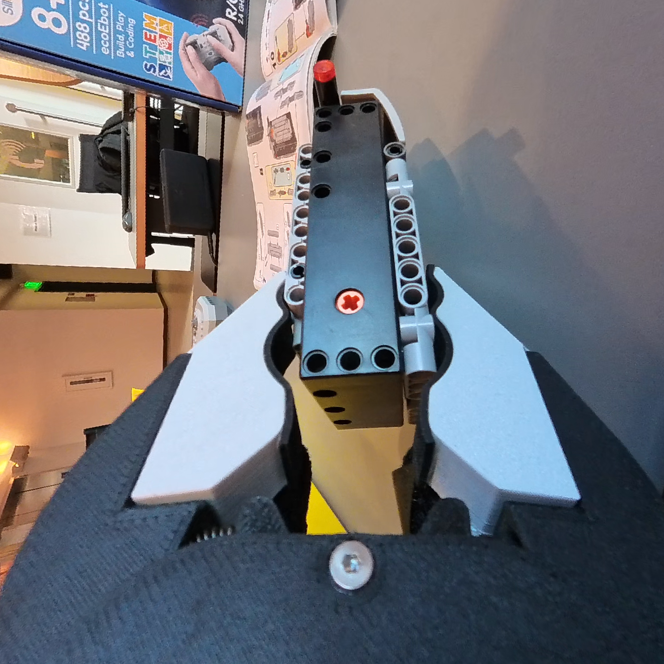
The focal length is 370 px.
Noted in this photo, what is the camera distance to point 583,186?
100mm

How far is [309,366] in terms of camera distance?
0.303 feet

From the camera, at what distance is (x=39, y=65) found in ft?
1.06

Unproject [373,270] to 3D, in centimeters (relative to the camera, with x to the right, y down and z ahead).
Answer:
(1.2, -1.7, 9.8)

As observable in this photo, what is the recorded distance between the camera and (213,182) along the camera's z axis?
511 mm

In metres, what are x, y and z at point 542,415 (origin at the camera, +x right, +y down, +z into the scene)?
(0.043, 0.016, 0.073)

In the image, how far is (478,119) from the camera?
0.425 feet

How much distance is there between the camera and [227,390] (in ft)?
0.28

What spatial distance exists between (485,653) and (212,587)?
34 millimetres

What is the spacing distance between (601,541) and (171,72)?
444 mm

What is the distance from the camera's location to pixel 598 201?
96 millimetres

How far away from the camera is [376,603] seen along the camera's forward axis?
1.93 inches

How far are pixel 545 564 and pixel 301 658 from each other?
33 millimetres

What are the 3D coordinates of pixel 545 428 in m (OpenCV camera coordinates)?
(0.042, 0.018, 0.071)

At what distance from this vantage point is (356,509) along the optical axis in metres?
0.22
